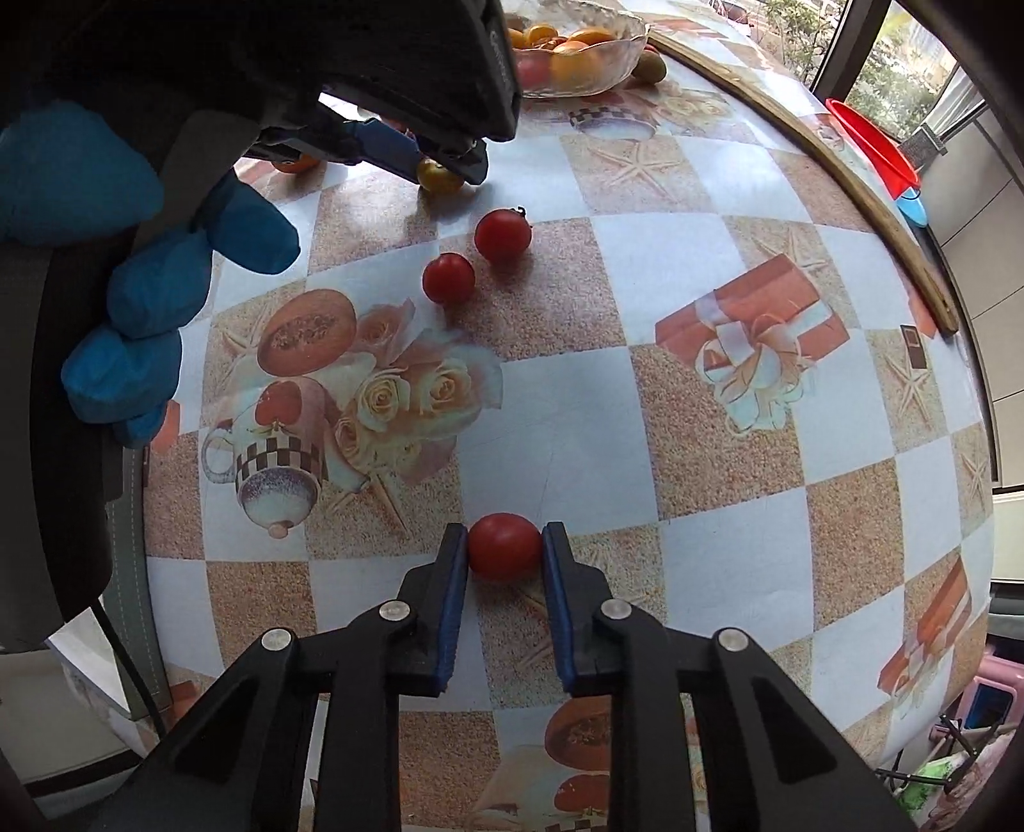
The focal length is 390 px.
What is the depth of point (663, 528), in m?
0.125
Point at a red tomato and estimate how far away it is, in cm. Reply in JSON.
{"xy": [503, 544], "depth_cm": 11.3}
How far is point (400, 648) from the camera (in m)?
0.070
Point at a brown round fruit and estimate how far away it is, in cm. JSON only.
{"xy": [311, 330], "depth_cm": 15.3}
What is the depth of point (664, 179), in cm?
14.9
